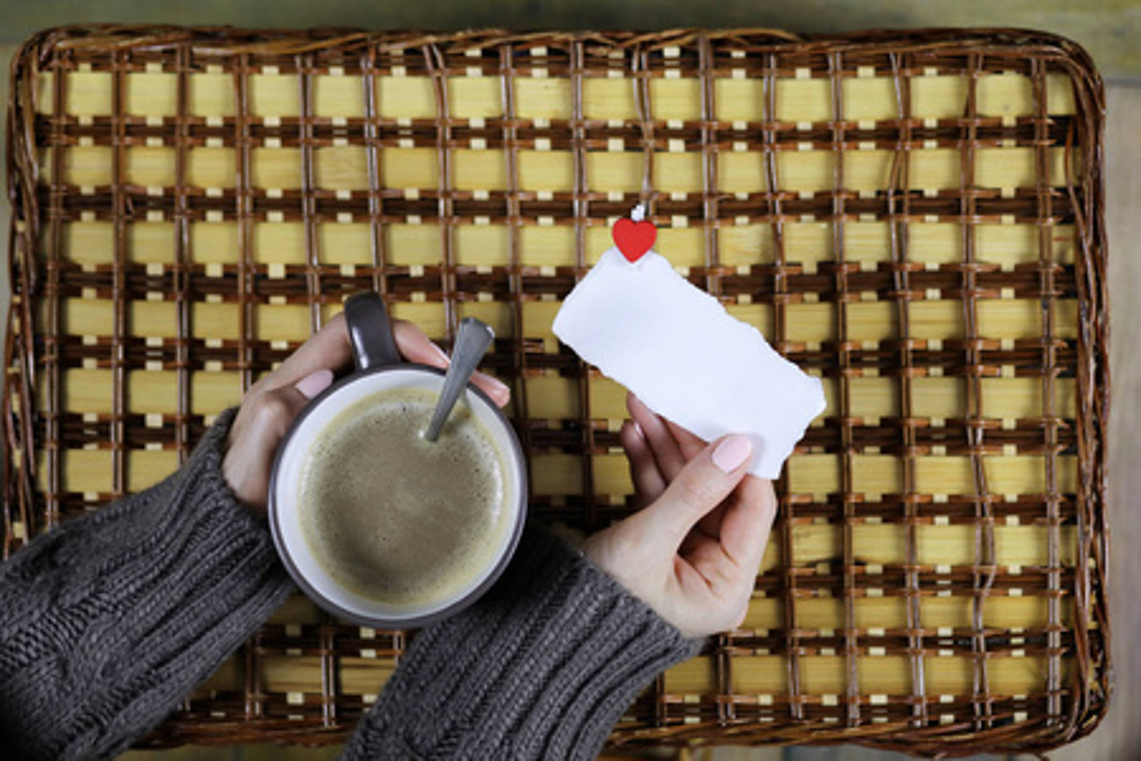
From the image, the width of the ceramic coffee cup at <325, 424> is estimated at 0.096m.
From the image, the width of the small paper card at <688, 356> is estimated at 0.048m.
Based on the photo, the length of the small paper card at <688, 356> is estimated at 0.104m.
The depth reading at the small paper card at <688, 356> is 0.573m.
